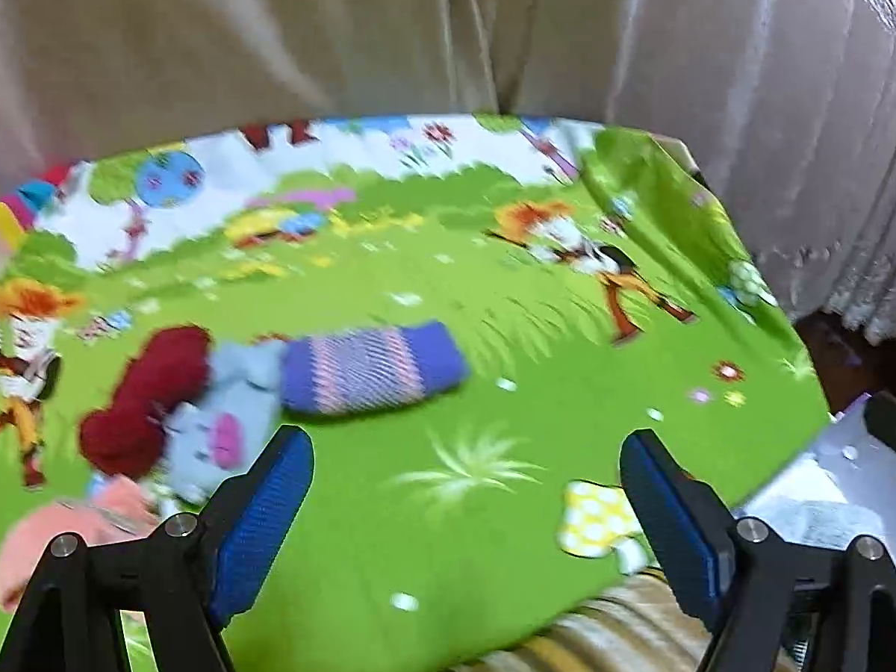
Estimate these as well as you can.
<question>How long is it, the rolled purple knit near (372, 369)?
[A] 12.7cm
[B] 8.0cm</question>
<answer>[A] 12.7cm</answer>
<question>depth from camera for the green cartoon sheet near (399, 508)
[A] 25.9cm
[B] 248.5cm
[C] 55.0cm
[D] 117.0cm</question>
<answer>[A] 25.9cm</answer>
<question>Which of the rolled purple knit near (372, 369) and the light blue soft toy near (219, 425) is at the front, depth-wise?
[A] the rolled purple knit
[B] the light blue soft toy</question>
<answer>[B] the light blue soft toy</answer>
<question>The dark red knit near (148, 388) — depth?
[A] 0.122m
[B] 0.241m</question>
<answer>[B] 0.241m</answer>
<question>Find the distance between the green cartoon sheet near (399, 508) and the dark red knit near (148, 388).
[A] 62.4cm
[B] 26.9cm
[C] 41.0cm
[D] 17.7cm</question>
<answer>[D] 17.7cm</answer>
